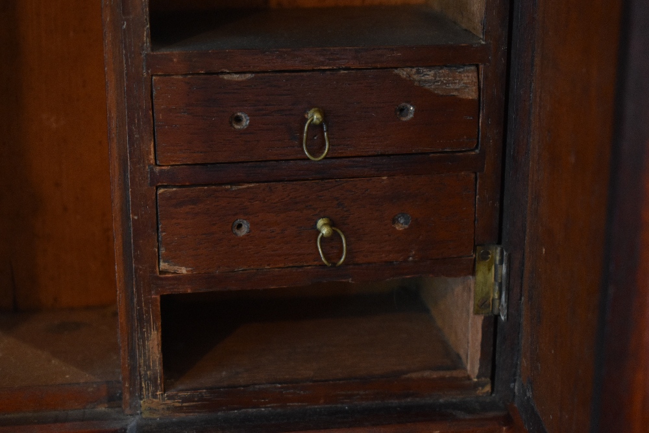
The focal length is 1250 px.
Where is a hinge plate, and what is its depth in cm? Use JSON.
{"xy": [490, 281], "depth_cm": 78.9}
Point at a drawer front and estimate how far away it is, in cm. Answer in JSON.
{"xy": [296, 95], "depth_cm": 74.4}
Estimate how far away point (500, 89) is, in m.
0.759
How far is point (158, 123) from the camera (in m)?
0.737
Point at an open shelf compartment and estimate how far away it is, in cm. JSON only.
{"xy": [319, 337], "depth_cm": 86.9}
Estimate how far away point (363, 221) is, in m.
0.771
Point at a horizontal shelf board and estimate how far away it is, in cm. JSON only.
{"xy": [309, 39], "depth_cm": 76.0}
